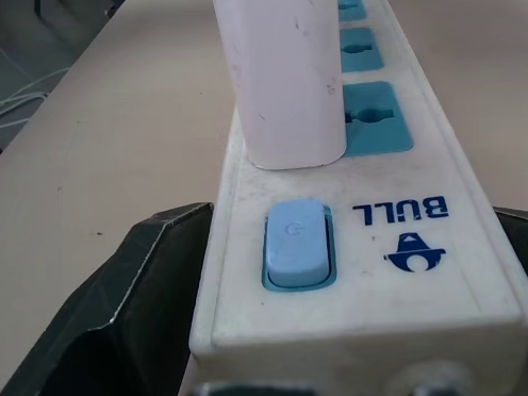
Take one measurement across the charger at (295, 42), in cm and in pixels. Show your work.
Physical span ≈ 2.1 cm
Edge pixels: (224, 47), (340, 40)
Span in pixels = √((340 − 224)² + (47 − 40)²) = 116 px
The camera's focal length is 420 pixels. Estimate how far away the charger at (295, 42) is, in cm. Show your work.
Distance from the camera = focal length × physical span / span in pixels = 420 × 2.1 / 116 = 7.6 cm
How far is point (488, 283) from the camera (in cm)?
6.5
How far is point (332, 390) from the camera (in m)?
0.068
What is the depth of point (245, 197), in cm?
8.3
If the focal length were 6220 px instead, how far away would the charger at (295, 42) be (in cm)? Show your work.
Distance from the camera = focal length × physical span / span in pixels = 6220 × 2.1 / 116 = 112.6 cm
